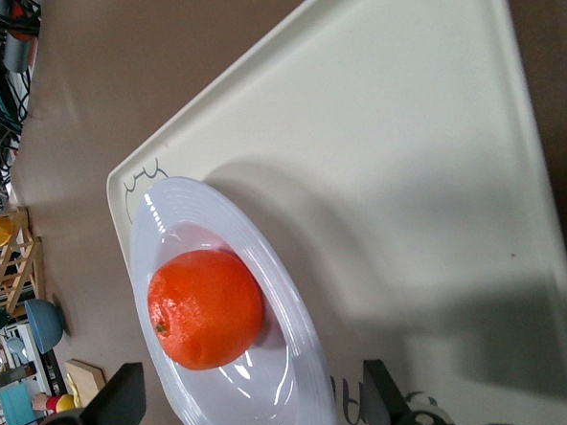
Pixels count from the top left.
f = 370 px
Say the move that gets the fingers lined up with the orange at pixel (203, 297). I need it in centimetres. 2.9 centimeters to the left, 2.0 centimeters up
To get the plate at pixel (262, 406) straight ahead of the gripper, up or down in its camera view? Down
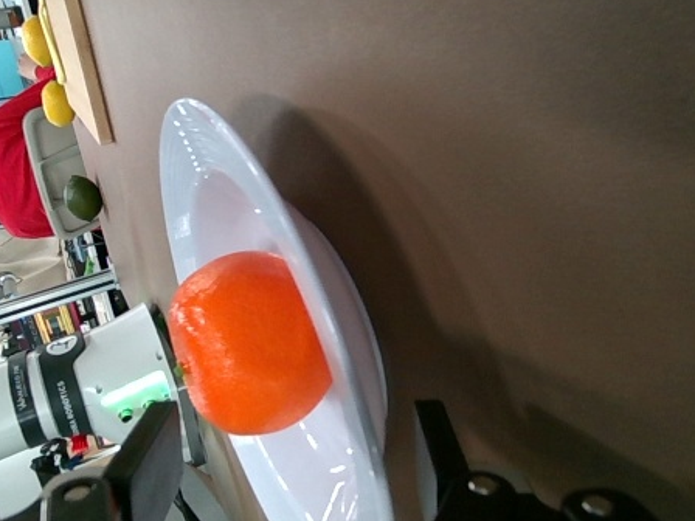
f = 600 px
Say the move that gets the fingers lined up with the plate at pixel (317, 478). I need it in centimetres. 0.4 centimeters to the right, 7.2 centimeters down
